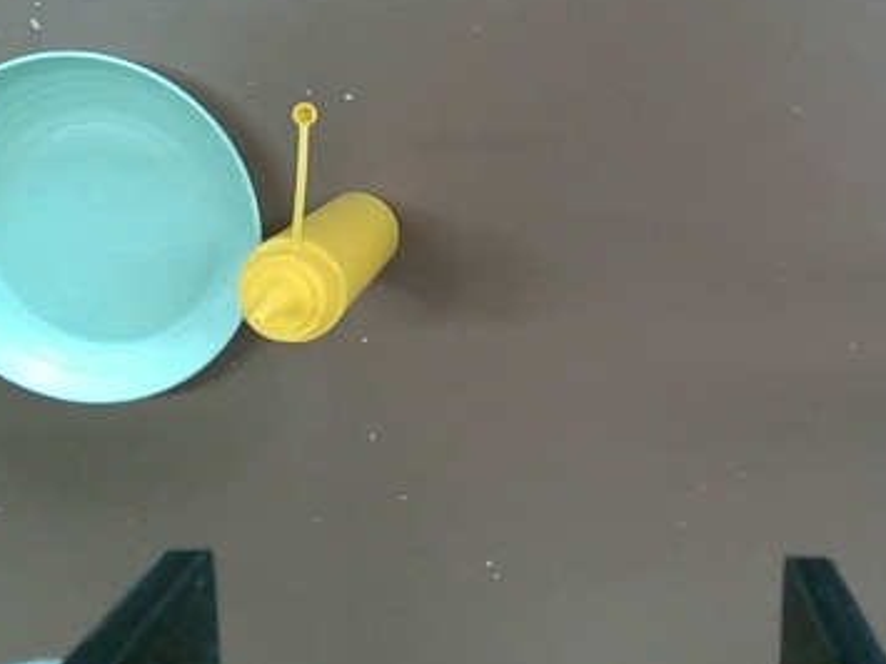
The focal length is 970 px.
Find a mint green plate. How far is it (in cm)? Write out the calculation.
Pixel: (71, 225)
Edge pixels: (40, 393), (118, 60)
Span in the image = √((118 − 40)² + (393 − 60)²) = 342 px
Actual span ≈ 19.7 cm
Distance from the camera = focal length × actual span / span in the image = 970 × 19.7 / 342 = 55.9 cm
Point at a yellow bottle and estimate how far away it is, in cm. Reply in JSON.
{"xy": [320, 270], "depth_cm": 41.4}
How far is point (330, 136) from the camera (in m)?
0.548
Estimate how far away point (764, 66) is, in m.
0.543
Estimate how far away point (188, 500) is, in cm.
58.8
